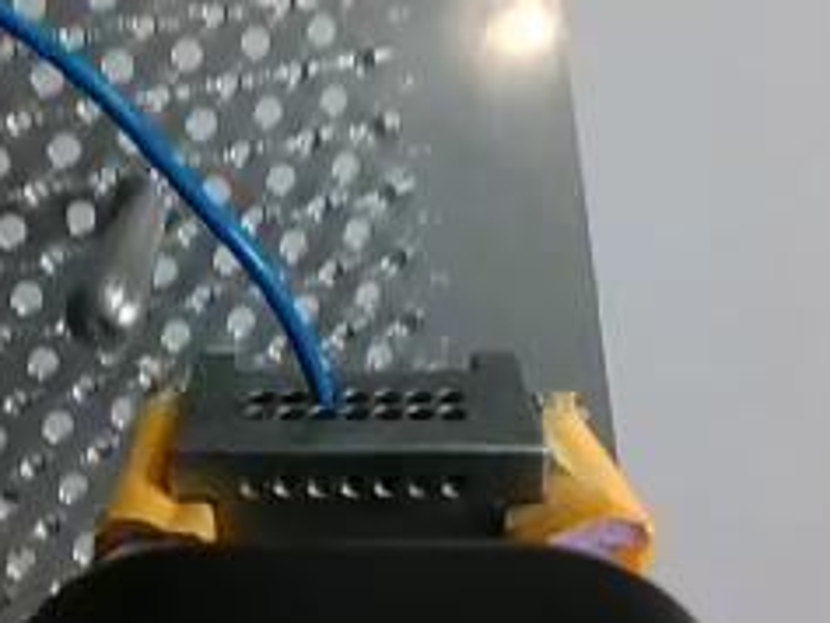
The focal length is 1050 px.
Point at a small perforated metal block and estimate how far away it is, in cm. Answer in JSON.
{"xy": [400, 463], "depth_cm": 11.3}
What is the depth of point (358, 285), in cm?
32.3
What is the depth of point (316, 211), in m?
0.32
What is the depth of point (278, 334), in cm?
32.4
